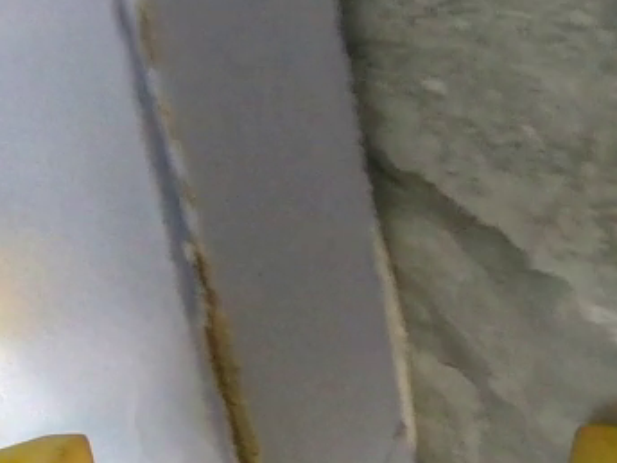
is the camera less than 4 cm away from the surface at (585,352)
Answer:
Nope
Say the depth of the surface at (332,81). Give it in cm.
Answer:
Roughly 9.6 cm
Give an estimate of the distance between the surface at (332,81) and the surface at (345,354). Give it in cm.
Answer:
Roughly 4.0 cm
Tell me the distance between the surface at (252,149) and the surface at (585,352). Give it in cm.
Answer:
Roughly 5.0 cm
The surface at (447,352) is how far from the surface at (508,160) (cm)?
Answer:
Roughly 3.5 cm
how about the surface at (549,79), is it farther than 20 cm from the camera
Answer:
Nope
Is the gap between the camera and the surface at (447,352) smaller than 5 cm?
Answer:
Nope
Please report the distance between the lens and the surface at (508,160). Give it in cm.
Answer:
Roughly 8.8 cm
